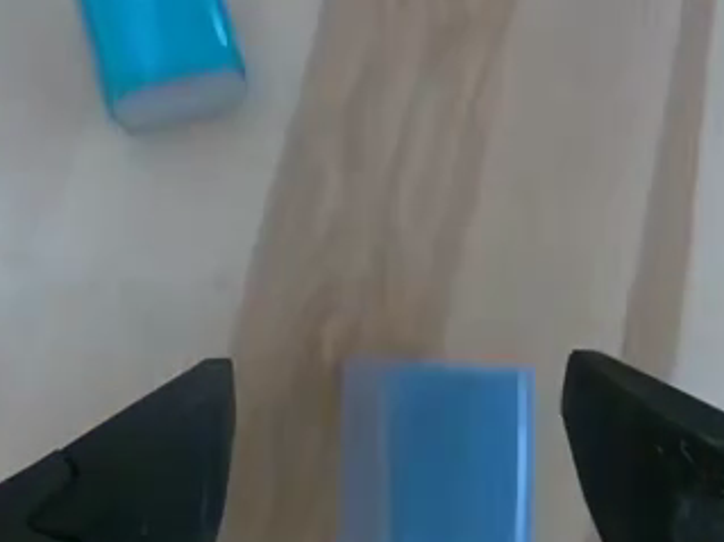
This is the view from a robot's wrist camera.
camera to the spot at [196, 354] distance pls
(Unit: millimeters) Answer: approx. 158 millimeters
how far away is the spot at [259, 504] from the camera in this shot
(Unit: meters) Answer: approx. 0.158 meters
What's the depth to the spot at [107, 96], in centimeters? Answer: approx. 13.6 centimeters
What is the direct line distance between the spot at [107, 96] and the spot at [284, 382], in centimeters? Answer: approx. 7.0 centimeters
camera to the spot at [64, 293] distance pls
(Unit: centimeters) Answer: approx. 15.4 centimeters
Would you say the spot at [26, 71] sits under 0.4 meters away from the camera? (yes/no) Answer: yes
